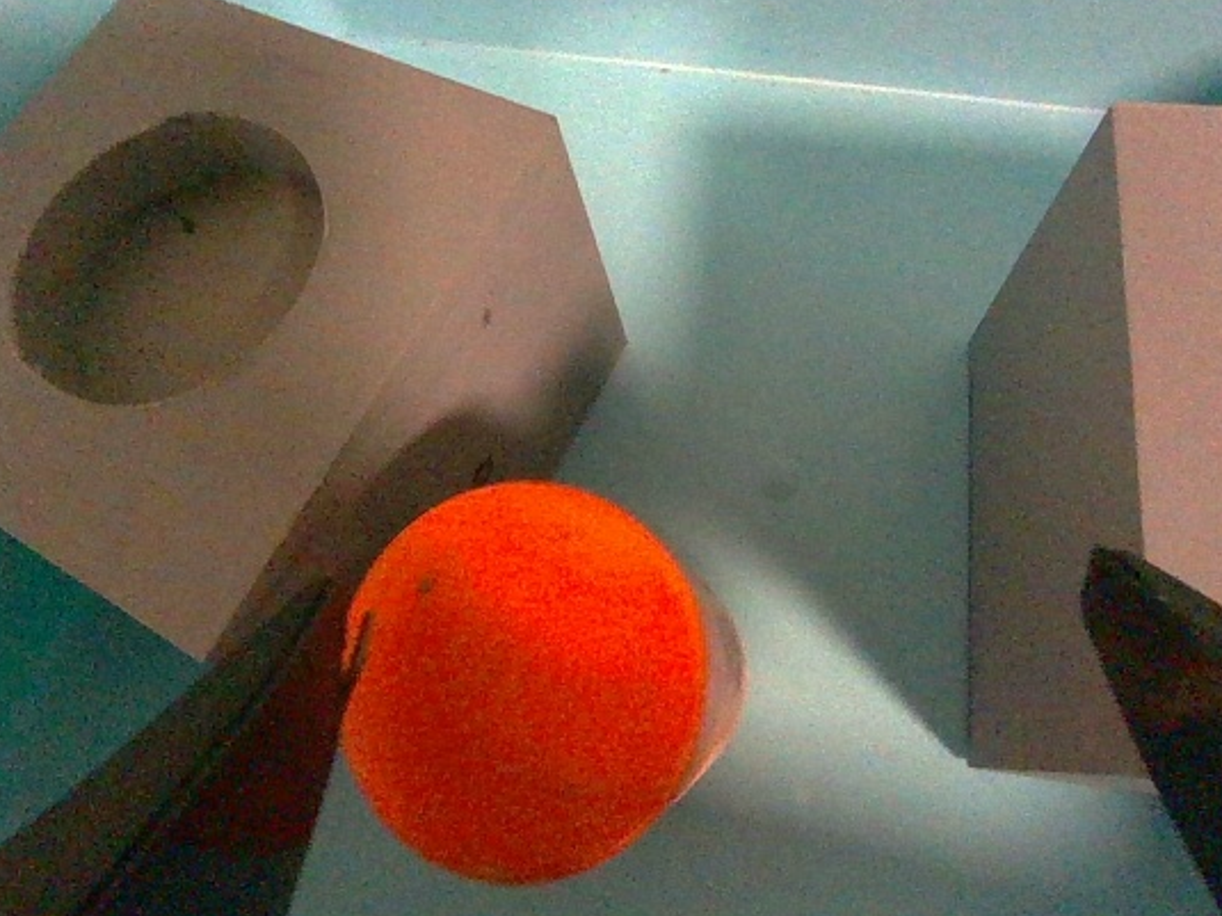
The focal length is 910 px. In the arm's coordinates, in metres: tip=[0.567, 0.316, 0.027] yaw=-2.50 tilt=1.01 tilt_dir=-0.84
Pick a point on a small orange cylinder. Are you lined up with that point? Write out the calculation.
Small orange cylinder: at (533, 672)
Going straight down, the gripper lands at: (683, 611)
Gap right in the image ≈ -0.019 m
Gap up in the image ≈ -0.007 m
Image right, in the arm's axes = (cos(yaw), sin(yaw)) = (cos(-2.50), sin(-2.50)) = (-0.801, -0.598)
Image up, in the arm's axes = (-sin(yaw), cos(yaw)) = (0.598, -0.801)
Move = gap right × image right + gap up × image up = -0.019 × (-0.801, -0.598) + (-0.007) × (0.598, -0.801) = (0.011, 0.017) m
New position = tip + move = (0.567, 0.316) + (0.011, 0.017) = (0.578, 0.333) m
Distance to move = √(0.011² + 0.017²) = 0.02025 m
Lined up (within 0.02 m)? 0.02025 ≥ 0.02, so no
